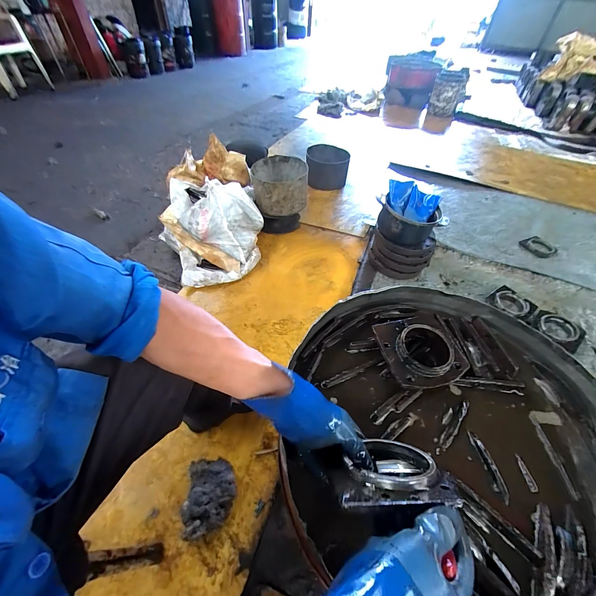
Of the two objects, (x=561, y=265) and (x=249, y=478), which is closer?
(x=249, y=478)

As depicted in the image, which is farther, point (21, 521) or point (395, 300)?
point (395, 300)

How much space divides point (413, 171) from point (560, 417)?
6.193ft

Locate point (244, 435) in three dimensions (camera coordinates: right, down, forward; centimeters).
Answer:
(-15.8, 40.8, 81.6)

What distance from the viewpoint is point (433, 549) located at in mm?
231

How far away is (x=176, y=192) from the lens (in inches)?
45.60

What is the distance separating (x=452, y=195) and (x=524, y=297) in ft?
3.05

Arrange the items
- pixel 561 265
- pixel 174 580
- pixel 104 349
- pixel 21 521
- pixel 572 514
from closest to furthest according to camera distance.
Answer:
pixel 21 521, pixel 104 349, pixel 572 514, pixel 174 580, pixel 561 265

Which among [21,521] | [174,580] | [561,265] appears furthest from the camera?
[561,265]

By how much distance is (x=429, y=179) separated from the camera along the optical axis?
191.7cm

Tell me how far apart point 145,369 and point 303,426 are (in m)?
0.24

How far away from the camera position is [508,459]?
1.517 ft

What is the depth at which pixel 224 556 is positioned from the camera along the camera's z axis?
2.110 ft

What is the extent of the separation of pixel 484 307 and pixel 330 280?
0.71 m

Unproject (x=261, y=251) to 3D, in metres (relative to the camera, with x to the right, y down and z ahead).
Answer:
(-0.184, -0.232, 1.390)

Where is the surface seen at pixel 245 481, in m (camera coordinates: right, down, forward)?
(-0.142, 0.495, 0.743)

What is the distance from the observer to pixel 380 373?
563 millimetres

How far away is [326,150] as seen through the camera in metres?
1.78

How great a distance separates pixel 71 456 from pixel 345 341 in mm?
486

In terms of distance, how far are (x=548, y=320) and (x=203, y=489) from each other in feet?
4.38

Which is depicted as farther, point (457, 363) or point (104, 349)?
point (457, 363)

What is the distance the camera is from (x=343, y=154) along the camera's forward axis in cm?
170.8

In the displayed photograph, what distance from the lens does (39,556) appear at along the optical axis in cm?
29.4
